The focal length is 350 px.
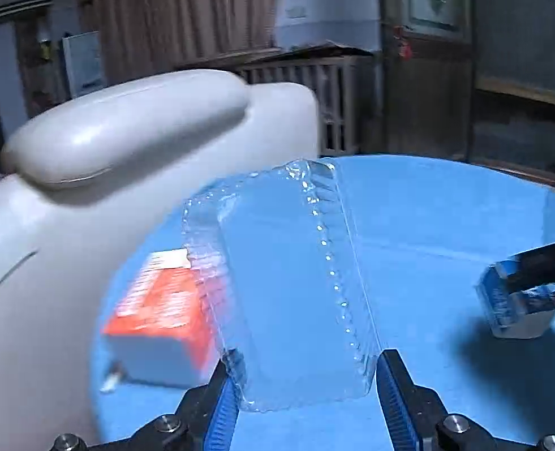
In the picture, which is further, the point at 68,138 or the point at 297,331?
the point at 68,138

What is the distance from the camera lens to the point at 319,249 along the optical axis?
9.7 centimetres

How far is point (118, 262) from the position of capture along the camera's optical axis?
1.662 feet

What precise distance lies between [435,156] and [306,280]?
7.624 feet

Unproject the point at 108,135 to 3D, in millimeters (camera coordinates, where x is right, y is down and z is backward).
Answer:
(-246, -136, -453)

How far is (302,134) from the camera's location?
0.934m

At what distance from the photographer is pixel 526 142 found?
2.174 meters

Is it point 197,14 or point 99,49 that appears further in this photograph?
point 99,49

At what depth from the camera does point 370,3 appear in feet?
6.997

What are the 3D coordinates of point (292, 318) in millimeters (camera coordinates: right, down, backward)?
(4, 27, -99)

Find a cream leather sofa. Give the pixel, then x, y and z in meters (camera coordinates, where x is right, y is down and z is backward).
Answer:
(25, 220), at (-0.343, -0.018, -0.382)

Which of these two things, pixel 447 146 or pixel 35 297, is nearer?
pixel 35 297

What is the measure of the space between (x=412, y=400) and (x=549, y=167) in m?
3.011

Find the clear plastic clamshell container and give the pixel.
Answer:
(285, 288)

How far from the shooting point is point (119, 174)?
494 mm

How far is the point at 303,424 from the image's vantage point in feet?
0.791

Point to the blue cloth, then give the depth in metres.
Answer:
(421,232), 0.472 metres

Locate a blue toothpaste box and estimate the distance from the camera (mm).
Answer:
(512, 300), 253 mm

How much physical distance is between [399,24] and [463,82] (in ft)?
2.438

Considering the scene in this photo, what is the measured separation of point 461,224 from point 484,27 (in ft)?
7.688

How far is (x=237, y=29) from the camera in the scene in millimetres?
2707
